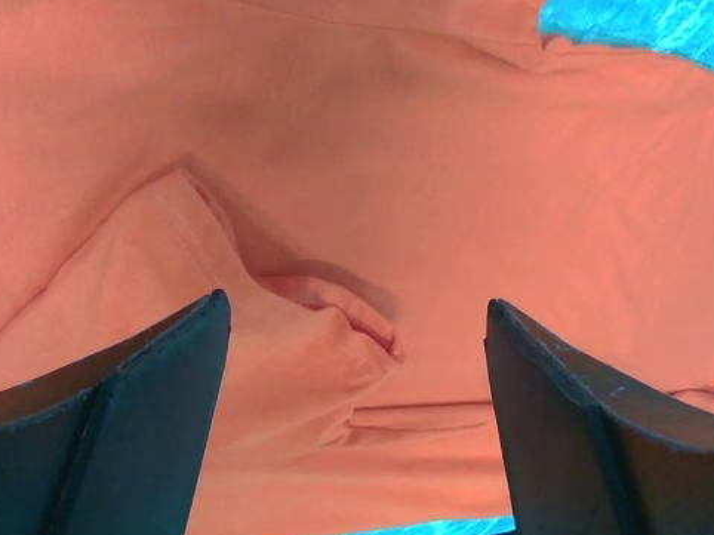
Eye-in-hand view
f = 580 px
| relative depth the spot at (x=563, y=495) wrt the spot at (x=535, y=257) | -23.2cm. |
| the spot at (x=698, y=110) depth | 30.8cm. |
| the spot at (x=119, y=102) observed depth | 20.1cm. |
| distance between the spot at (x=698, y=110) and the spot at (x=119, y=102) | 29.4cm. |
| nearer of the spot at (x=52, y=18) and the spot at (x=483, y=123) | The spot at (x=52, y=18). |
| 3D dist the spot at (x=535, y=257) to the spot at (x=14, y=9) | 26.1cm. |
